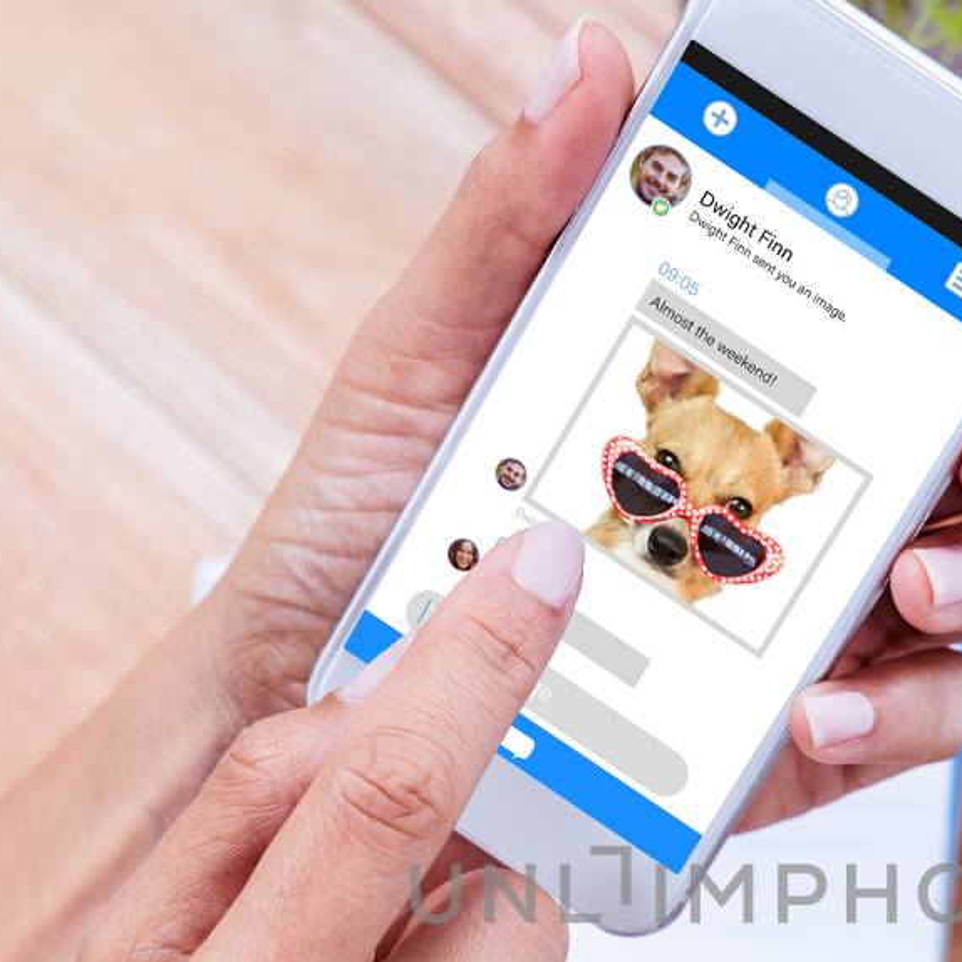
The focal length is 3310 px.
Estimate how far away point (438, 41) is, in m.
0.61
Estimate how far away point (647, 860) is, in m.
0.51
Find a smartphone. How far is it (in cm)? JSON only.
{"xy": [729, 416], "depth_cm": 50.4}
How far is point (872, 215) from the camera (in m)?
0.50
